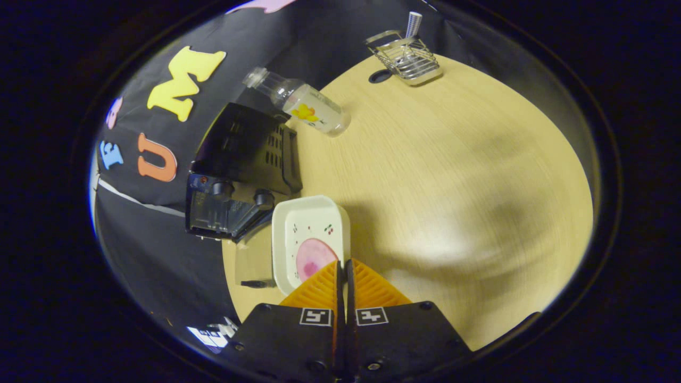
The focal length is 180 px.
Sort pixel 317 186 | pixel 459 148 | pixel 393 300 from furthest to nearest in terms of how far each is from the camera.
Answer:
pixel 317 186 > pixel 459 148 > pixel 393 300

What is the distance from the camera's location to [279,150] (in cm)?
31.2

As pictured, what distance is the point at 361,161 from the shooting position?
238mm

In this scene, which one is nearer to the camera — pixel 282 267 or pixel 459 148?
pixel 459 148

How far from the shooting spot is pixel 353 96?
0.29 meters

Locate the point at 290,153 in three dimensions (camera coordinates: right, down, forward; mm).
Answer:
(-107, -98, 337)

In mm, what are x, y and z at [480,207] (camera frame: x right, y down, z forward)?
(137, 14, 126)

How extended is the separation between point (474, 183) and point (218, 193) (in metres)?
0.31

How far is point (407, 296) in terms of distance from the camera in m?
0.15

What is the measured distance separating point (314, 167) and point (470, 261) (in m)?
0.29

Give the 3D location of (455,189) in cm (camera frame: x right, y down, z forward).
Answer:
(11.9, -0.7, 14.8)

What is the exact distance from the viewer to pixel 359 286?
99mm

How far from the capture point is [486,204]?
0.12 m

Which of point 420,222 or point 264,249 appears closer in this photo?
point 420,222

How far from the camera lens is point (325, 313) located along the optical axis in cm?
6.3

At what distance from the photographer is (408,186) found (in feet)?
0.60

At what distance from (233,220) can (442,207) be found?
0.48 meters

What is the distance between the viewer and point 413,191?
0.18 metres

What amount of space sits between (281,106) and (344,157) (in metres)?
0.13

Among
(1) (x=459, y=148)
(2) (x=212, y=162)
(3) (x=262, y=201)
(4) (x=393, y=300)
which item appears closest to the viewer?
(4) (x=393, y=300)

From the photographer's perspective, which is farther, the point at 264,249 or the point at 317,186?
the point at 264,249

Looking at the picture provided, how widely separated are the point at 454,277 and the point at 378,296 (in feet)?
0.33

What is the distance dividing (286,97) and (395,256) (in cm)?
27.1
